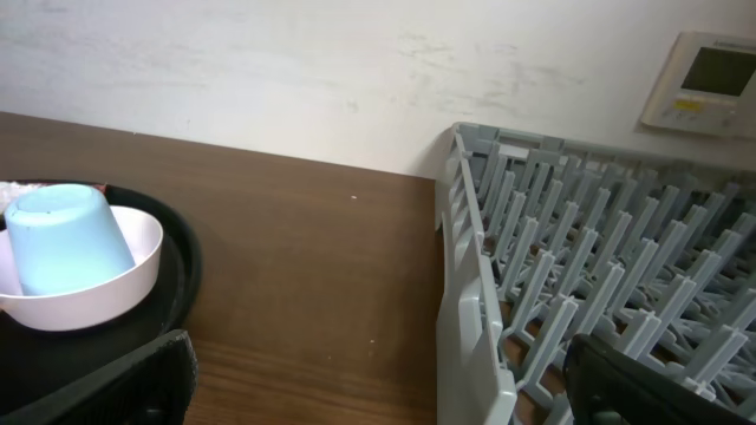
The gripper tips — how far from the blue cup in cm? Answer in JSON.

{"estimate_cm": 26.3}

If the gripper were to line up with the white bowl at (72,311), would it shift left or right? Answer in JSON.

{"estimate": "left"}

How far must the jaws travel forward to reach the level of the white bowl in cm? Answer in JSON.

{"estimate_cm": 13.6}

